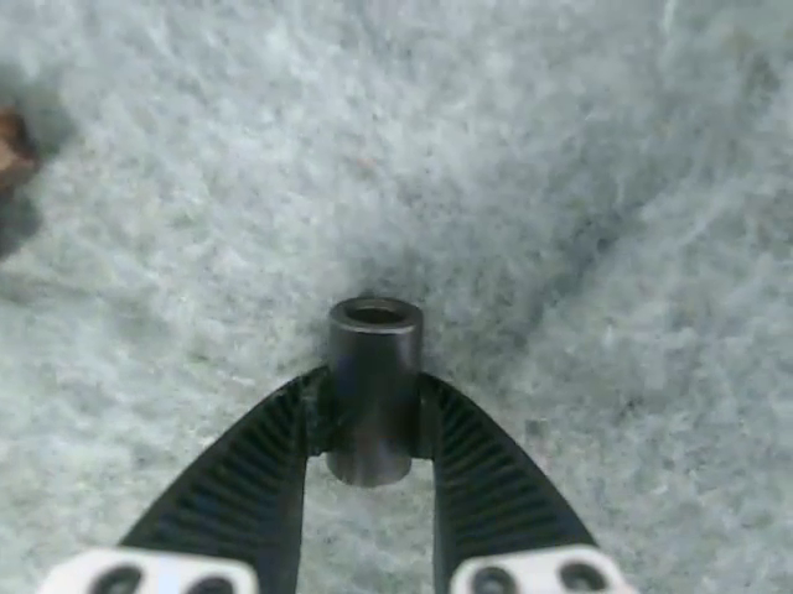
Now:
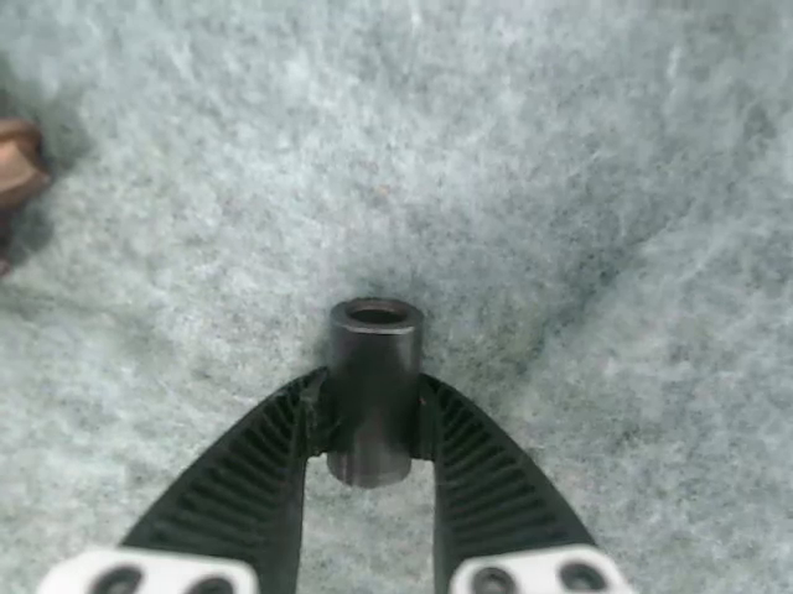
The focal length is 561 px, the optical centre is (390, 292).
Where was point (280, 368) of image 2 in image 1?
[276, 347]
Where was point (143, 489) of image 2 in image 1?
[146, 471]
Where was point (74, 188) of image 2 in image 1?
[61, 173]
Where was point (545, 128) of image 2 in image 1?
[536, 90]
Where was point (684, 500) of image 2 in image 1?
[692, 470]
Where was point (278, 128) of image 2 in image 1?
[260, 102]
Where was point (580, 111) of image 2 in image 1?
[572, 71]
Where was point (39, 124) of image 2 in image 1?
[20, 108]
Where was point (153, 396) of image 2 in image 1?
[150, 379]
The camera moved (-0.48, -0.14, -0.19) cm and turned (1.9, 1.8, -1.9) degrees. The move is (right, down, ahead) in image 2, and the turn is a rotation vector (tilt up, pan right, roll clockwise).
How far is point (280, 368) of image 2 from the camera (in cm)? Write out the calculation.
In image 1: (276, 347)
Lens distortion: small
With the camera's turn undone = (276, 347) rotated by (-1.9, -1.8, 1.9) degrees = (255, 362)
Disparity in x = 255 - 280 = -25 px
Pixels from centre = 255 - 390 = -135 px
Depth = (focal length · move right - pixels from centre · move ahead) / disparity = (561 · (-0.48) - (-135) · (-0.19)) / (-25) = (-269.28 - 25.65) / (-25) = -294.93 / (-25) = 11.8 cm
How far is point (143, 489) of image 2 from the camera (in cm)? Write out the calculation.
In image 1: (146, 471)
Lens distortion: small
With the camera's turn undone = (146, 471) rotated by (-1.9, -1.8, 1.9) degrees = (116, 486)
Disparity in x = 116 - 143 = -27 px
Pixels from centre = 116 - 390 = -274 px
Depth = (focal length · move right - pixels from centre · move ahead) / disparity = (561 · (-0.48) - (-274) · (-0.19)) / (-27) = (-269.28 - 52.06) / (-27) = -321.34 / (-27) = 11.9 cm
